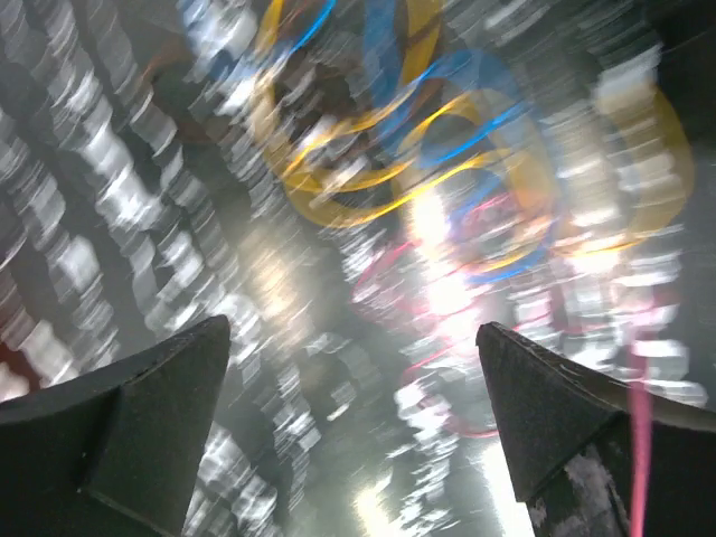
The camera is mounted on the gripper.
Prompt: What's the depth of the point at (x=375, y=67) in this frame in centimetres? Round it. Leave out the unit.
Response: 26

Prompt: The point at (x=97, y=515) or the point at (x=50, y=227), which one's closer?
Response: point at (x=97, y=515)

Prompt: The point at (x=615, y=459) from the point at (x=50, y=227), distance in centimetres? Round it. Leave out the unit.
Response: 34

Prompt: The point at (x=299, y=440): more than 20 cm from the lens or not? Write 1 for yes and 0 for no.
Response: 1

